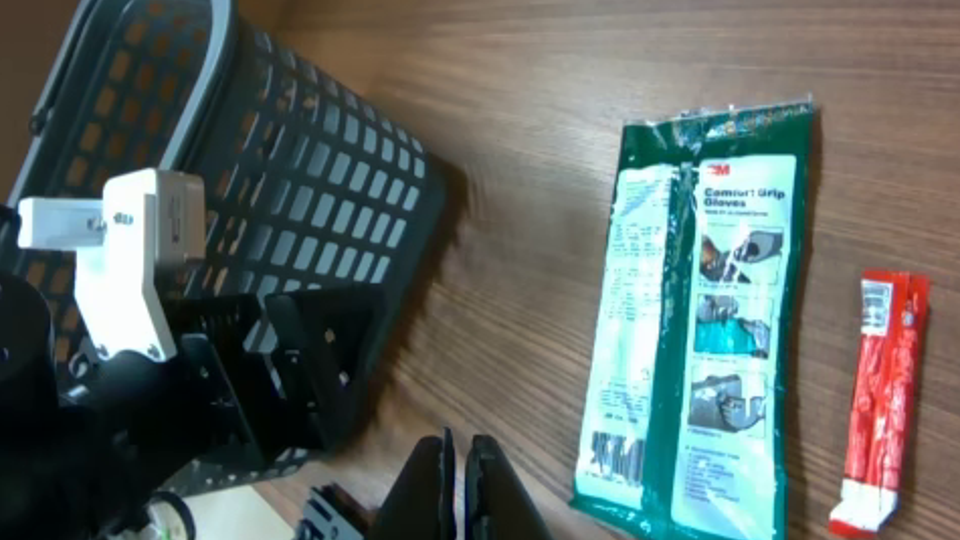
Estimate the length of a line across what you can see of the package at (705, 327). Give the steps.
Real span ≈ 12.3 cm
Opposite edges: (599, 320), (788, 333)
Span in pixels = √((788 − 599)² + (333 − 320)²) = 189 px
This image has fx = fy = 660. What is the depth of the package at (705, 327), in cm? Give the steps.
Distance from the camera = focal length × real span / span in pixels = 660 × 12.3 / 189 = 43.0 cm
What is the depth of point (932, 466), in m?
0.351
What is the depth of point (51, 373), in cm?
19.0
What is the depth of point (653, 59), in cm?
52.2
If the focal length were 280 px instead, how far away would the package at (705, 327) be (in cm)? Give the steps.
Distance from the camera = focal length × real span / span in pixels = 280 × 12.3 / 189 = 18.2 cm
